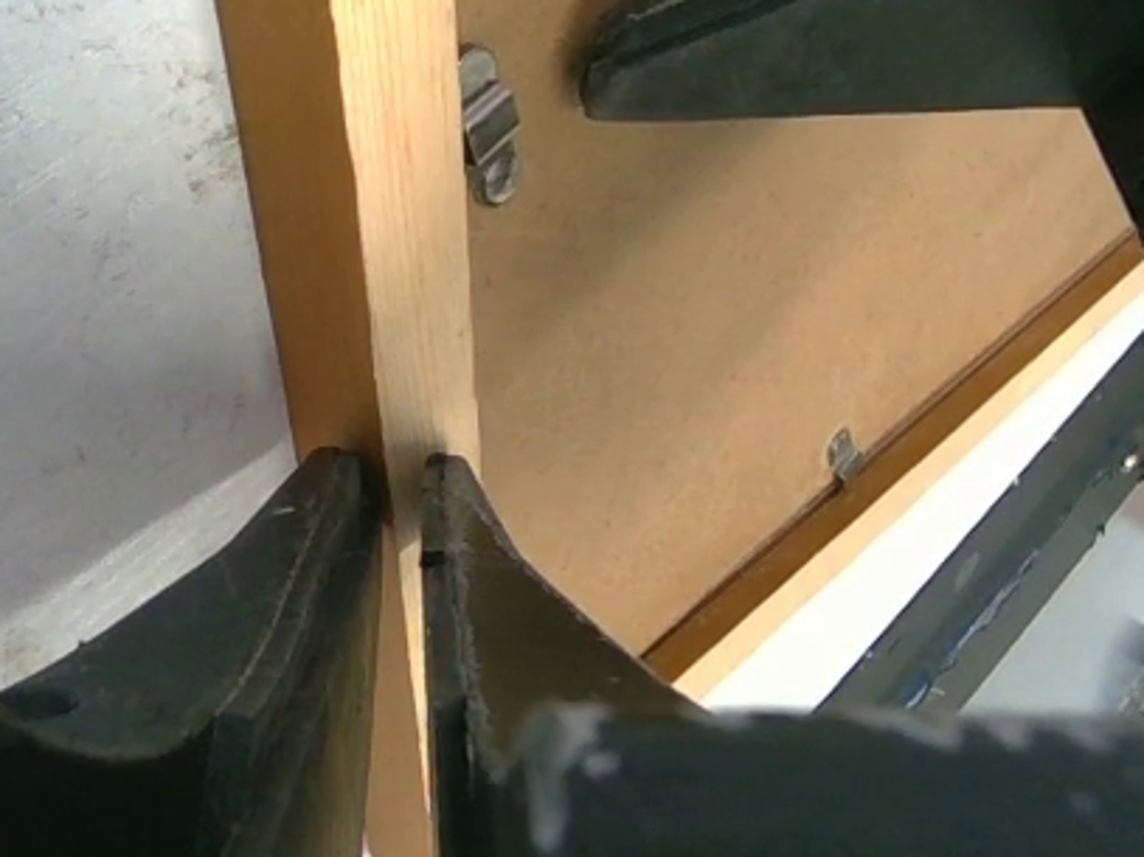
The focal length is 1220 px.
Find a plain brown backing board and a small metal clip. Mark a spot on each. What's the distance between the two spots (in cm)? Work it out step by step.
Plain brown backing board: pixel (751, 279), depth ≈ 20.6 cm
Small metal clip: pixel (487, 99), depth ≈ 14.2 cm
Difference in the image plane ≈ 5.1 cm
Depth difference = 20.6 - 14.2 = 6.4 cm
Total distance = √(difference in the image plane² + depth difference²) = √(5.1² + 6.4²) = 8.2 cm
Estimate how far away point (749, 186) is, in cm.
19.2
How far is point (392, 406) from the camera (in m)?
0.136
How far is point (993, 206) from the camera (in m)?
0.264
